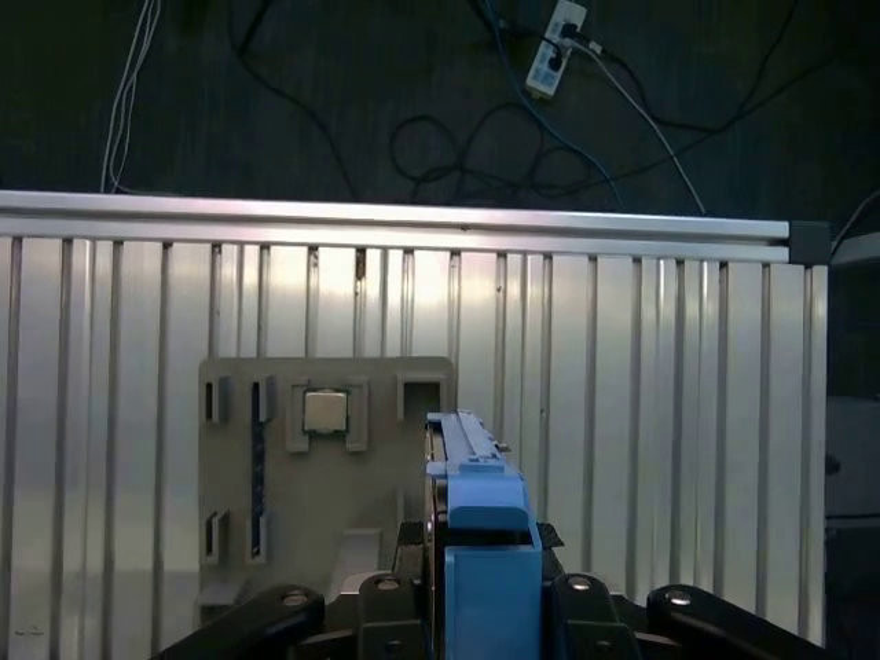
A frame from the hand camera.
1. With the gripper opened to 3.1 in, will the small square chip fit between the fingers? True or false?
true
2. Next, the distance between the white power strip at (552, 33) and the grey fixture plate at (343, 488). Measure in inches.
49 in
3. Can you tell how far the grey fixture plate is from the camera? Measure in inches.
18 in
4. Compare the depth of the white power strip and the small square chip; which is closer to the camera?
the small square chip
